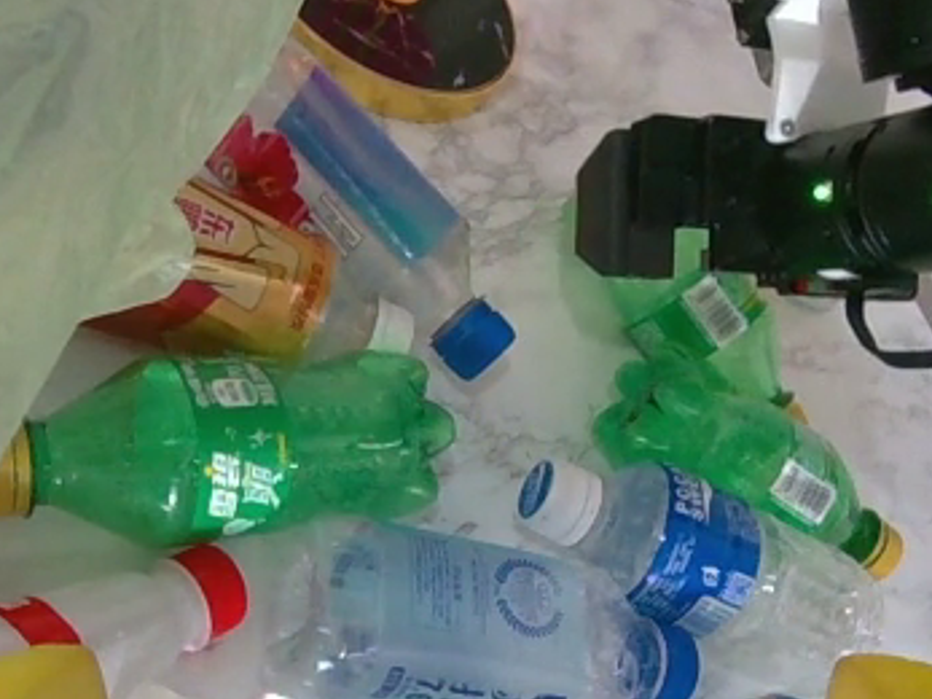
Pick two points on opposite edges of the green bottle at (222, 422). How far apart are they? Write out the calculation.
Real size ≈ 5.6 cm
Opposite edges: (220, 358), (227, 536)
Size in pixels = √((227 − 220)² + (536 − 358)²) = 178 px
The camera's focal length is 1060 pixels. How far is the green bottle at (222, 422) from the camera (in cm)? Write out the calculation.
Depth = focal length × real size / size in pixels = 1060 × 5.6 / 178 = 33.3 cm
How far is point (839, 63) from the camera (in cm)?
40.4
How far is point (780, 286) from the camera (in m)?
0.424
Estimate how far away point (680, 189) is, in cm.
41.7
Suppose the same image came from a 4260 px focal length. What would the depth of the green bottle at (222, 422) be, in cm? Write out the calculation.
Depth = focal length × real size / size in pixels = 4260 × 5.6 / 178 = 134.0 cm
